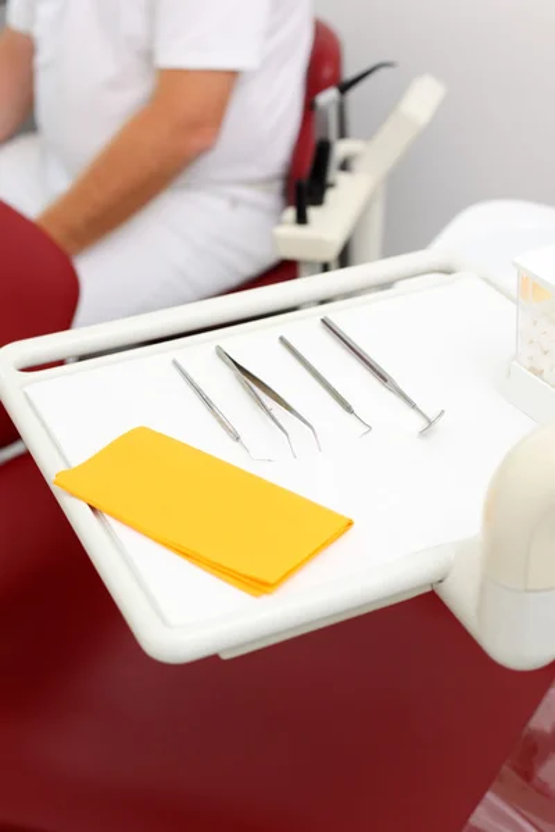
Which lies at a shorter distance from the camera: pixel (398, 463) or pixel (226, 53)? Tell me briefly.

Should be pixel (398, 463).

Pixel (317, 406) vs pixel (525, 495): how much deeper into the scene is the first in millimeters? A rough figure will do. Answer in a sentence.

It's 187 millimeters farther away.

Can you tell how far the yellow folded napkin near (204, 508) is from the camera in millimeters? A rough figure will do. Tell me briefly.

Looks like 1032 millimeters.

